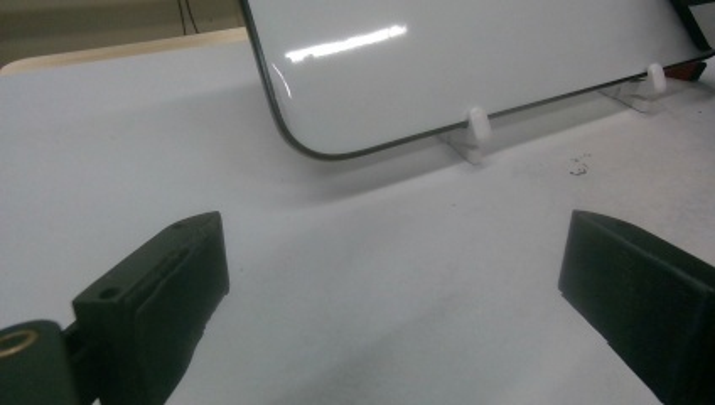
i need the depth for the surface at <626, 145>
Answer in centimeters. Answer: Somewhere near 26.3 cm.
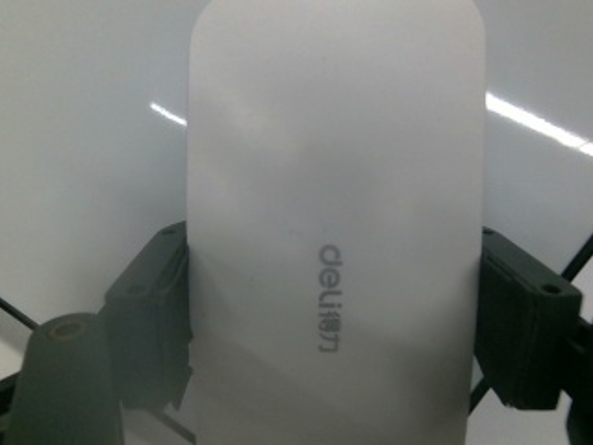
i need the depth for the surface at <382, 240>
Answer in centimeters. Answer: Somewhere near 8.2 cm.
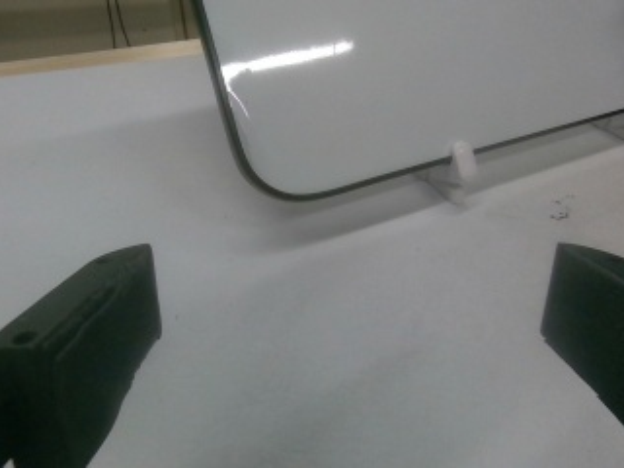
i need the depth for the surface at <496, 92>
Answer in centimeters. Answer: Somewhere near 24.3 cm.
